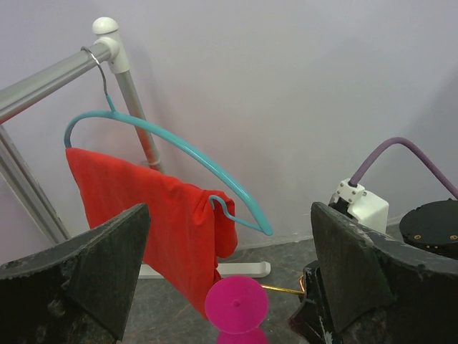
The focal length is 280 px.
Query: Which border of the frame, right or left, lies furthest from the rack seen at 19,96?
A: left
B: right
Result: B
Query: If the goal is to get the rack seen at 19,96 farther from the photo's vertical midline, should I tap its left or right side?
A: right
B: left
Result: A
